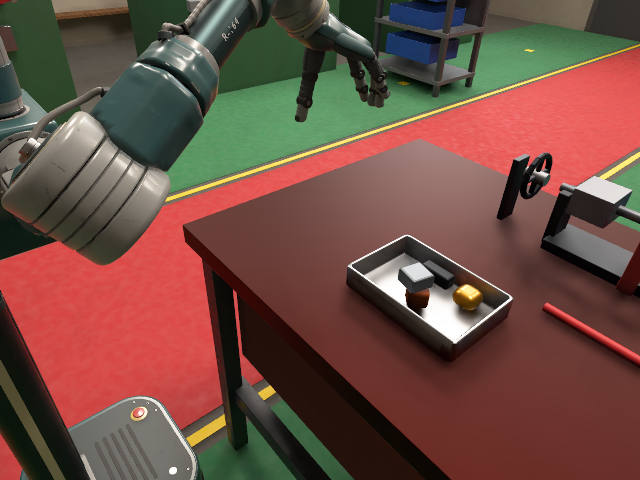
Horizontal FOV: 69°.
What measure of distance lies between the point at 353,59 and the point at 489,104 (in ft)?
13.991

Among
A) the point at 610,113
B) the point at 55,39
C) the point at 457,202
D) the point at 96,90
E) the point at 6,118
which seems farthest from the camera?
the point at 610,113

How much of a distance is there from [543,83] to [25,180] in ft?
18.473

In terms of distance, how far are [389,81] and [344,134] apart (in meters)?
1.541

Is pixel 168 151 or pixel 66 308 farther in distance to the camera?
pixel 66 308

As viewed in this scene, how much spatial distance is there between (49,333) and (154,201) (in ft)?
6.256

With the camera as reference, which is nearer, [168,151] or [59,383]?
[168,151]

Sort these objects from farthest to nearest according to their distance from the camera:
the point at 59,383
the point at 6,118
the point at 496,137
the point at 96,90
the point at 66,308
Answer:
the point at 496,137, the point at 66,308, the point at 59,383, the point at 6,118, the point at 96,90

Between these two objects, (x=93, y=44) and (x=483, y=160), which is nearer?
(x=483, y=160)

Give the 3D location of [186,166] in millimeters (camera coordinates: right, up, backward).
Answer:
(-913, 502, -3208)

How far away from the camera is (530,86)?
4938mm

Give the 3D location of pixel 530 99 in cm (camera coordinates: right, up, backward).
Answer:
(205.9, 137.5, -459.2)

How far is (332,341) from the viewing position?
0.814 metres

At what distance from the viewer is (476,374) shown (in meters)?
0.765

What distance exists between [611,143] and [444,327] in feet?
12.207

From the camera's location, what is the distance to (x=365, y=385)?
2.431ft

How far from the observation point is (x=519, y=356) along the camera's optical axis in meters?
0.799

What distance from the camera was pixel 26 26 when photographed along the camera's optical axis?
9.633 feet

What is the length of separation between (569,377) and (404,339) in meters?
0.270

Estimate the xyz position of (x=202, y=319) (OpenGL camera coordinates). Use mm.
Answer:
(-510, -345, -2037)

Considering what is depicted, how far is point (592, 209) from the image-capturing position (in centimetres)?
95.0

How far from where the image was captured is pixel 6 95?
0.686m

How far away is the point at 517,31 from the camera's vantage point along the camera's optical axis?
7.226 meters
